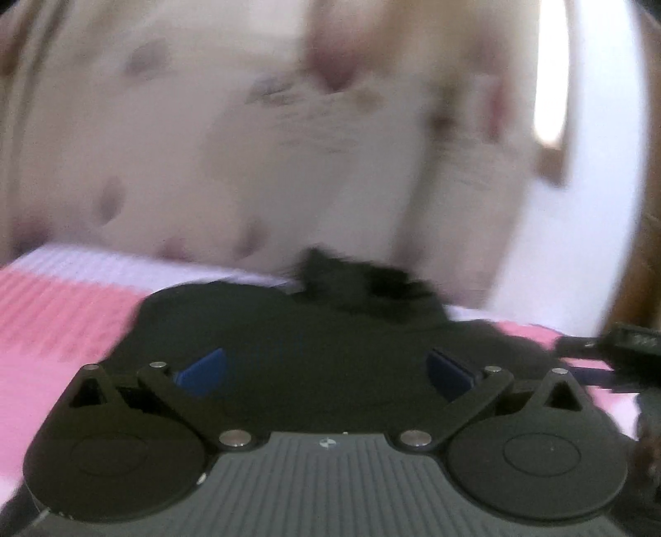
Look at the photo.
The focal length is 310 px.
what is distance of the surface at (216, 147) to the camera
410 mm
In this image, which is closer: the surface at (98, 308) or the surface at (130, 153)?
the surface at (98, 308)
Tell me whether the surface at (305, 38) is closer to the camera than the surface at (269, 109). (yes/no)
yes
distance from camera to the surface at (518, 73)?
388 mm
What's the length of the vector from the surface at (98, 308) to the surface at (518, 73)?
730 mm
